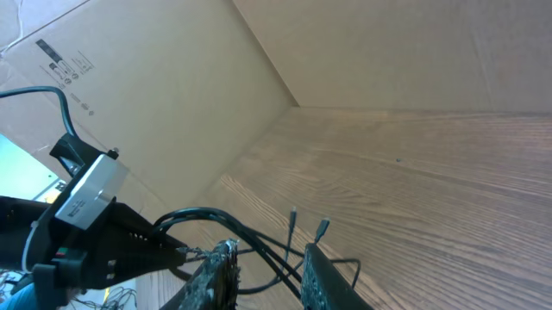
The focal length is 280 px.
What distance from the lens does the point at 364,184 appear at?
566 millimetres

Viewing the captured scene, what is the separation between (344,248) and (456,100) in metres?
0.364

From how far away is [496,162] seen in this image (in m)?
0.431

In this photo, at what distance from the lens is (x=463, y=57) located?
476mm

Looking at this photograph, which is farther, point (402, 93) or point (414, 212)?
point (402, 93)

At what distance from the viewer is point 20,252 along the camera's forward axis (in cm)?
21.4

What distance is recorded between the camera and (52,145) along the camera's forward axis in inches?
33.28

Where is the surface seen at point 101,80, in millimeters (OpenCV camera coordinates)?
(-536, -227, 864)

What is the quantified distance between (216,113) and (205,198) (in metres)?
0.310

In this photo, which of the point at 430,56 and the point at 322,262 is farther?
the point at 430,56

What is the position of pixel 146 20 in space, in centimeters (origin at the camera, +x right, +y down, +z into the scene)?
(-40.9, -42.8, 89.0)

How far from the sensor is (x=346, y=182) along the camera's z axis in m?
0.603

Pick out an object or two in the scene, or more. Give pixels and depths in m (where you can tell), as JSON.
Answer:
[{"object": "plain cardboard wall", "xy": [172, 102], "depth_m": 0.960}, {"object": "cables", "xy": [258, 245]}, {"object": "table", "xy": [431, 189], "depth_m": 0.464}]

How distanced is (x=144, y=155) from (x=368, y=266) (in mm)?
794

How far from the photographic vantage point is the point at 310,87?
927 millimetres

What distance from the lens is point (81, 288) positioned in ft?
0.701

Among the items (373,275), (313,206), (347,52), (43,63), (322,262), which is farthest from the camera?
(43,63)
